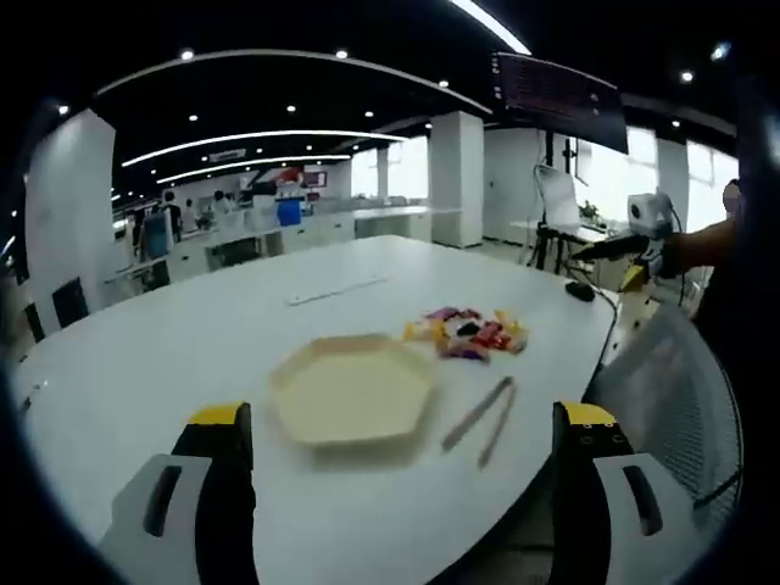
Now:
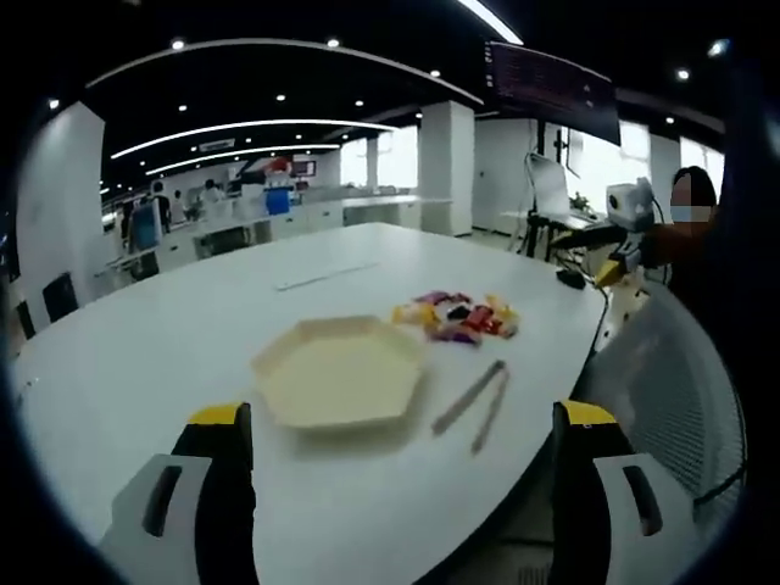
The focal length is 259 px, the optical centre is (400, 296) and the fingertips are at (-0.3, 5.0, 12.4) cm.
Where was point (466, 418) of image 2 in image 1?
[474, 433]
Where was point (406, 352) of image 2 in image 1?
[416, 370]
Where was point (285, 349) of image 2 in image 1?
[298, 366]
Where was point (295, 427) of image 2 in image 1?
[309, 443]
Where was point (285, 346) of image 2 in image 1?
[298, 363]
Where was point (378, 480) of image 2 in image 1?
[386, 493]
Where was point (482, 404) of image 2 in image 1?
[489, 419]
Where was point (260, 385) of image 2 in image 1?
[273, 402]
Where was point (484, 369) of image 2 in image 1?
[492, 386]
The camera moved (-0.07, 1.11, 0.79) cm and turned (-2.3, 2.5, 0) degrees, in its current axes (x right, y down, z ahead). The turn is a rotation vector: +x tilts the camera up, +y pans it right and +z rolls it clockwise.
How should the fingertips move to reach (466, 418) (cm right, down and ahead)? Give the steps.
Match in image 1: (474, 433)
Lens distortion: too large to triangulate
Depth by eye ≈ 25.1 cm
Right of the camera ≈ 7.2 cm
Down from the camera ≈ 13.1 cm
From the fingertips = (right, down, depth) - fingertips = (7.2, 13.1, 25.1) - (-0.3, 5.0, 12.4) = (7.5, 8.1, 12.7) cm
Would the fingertips close on that exact spot? no
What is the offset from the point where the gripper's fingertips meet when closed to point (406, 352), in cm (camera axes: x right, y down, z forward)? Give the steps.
Match in image 1: (416, 370)
Lens distortion: small
Corrected for the turn = (416, 370) rotated by (2.3, -2.5, 0) degrees = (405, 359)
Shift in y = 359 - 352 = 7 px, too small to triangulate
Depth by eye ≈ 34.3 cm
Right of the camera ≈ 0.8 cm
Down from the camera ≈ 7.6 cm
From the fingertips = (right, down, depth) - fingertips = (0.8, 7.6, 34.3) - (-0.3, 5.0, 12.4) = (1.1, 2.6, 21.9) cm
Would the fingertips close on that exact spot? no
